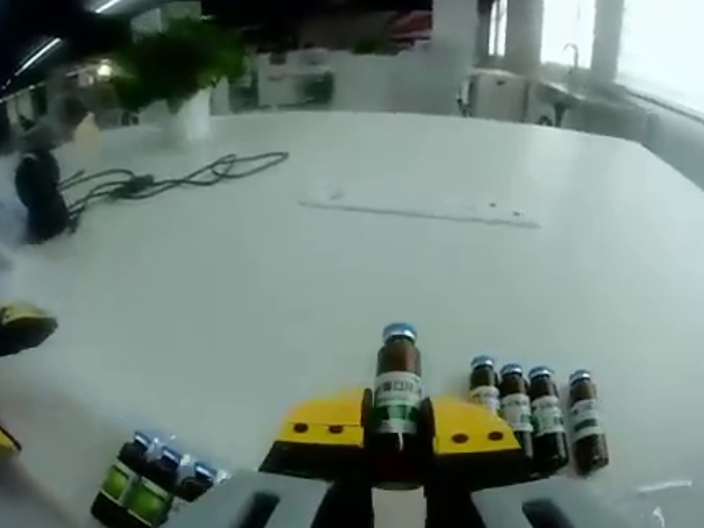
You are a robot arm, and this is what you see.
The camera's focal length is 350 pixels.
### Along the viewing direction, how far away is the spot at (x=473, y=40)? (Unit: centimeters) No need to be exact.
approximately 352 cm

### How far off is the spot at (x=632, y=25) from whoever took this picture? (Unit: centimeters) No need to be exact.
approximately 108 cm

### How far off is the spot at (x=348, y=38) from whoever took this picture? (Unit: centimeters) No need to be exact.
approximately 376 cm

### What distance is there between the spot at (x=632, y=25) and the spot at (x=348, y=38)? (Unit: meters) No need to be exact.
approximately 3.50 m

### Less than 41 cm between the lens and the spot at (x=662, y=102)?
no

